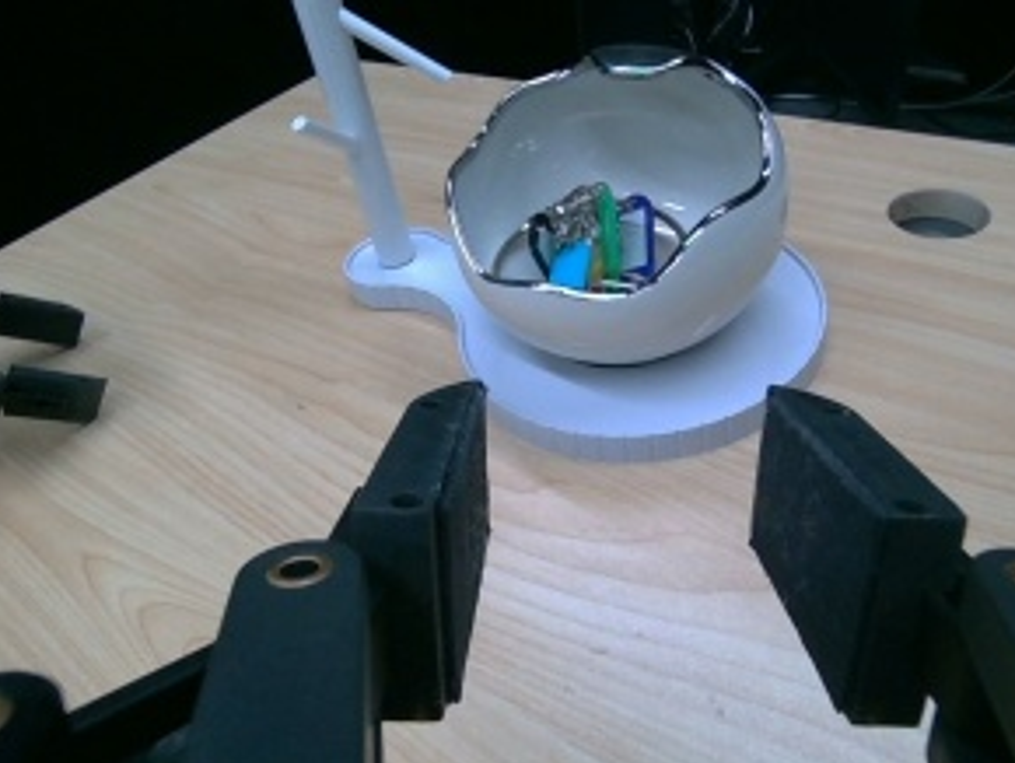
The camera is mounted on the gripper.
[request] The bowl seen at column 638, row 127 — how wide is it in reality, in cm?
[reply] 13.2 cm or so.
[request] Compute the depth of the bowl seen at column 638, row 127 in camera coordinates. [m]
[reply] 0.339 m from the camera.
